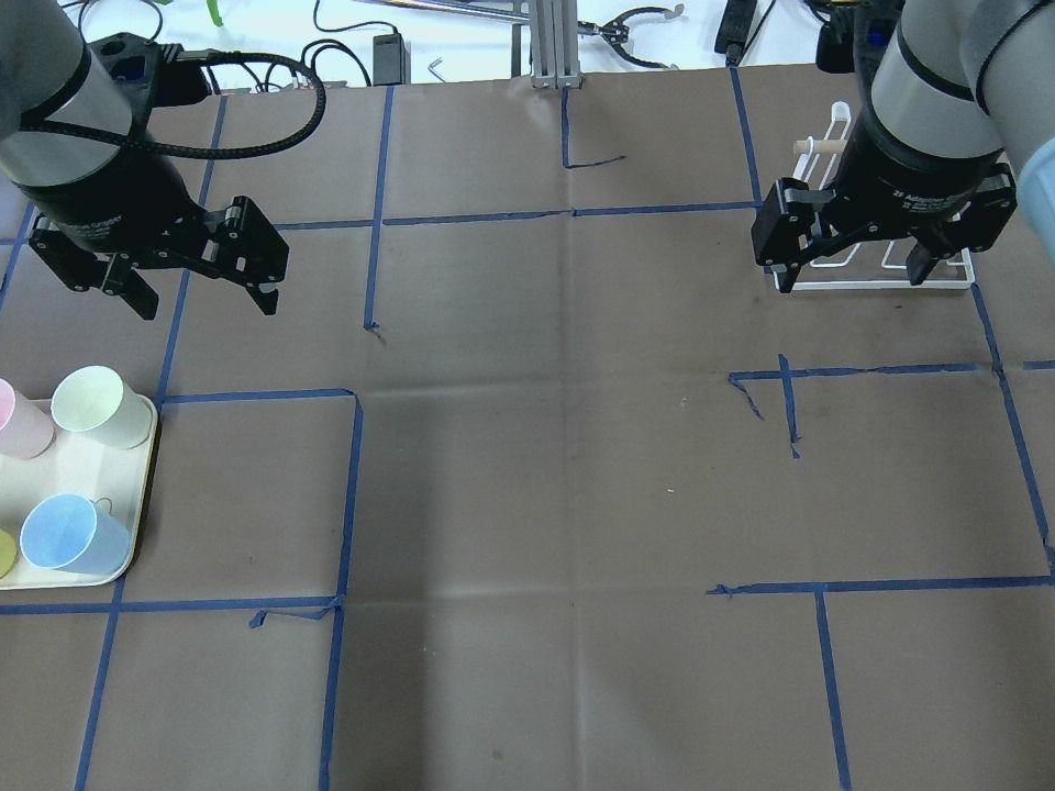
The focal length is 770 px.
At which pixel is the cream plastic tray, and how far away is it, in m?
(68, 515), 0.802 m
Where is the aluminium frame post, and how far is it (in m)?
(555, 64), 1.033 m
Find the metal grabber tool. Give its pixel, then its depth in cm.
(615, 31), 120.6 cm
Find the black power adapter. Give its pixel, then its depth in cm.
(390, 53), 121.6 cm
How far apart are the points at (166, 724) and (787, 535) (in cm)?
65.1
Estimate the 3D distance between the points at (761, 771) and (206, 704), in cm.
54.3
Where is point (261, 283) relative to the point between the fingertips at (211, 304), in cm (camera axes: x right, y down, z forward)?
5.0, -1.0, -3.6
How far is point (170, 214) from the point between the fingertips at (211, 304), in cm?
12.5
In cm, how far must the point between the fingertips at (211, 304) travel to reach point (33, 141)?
20.5
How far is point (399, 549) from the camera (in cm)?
81.4
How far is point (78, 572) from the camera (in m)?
0.801
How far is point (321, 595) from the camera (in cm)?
79.7
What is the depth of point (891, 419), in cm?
84.4
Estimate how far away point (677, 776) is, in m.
0.712
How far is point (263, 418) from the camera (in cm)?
89.1
